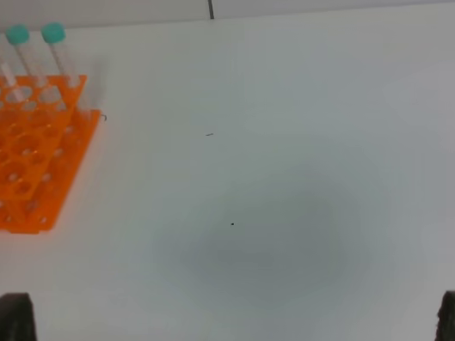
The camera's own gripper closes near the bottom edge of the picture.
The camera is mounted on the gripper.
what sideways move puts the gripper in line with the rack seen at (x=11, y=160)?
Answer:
0.189 metres left
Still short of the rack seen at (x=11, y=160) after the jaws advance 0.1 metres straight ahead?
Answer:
yes
